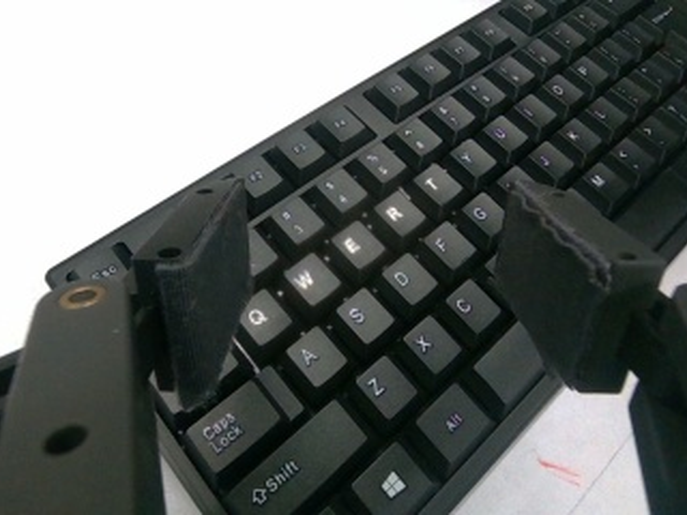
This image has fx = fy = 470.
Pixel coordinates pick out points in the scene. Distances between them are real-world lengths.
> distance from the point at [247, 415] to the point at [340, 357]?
Around 2.9 cm
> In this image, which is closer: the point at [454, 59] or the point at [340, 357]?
The point at [340, 357]
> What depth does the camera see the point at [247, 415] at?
Around 12.4 cm
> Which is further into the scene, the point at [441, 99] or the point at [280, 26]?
The point at [280, 26]
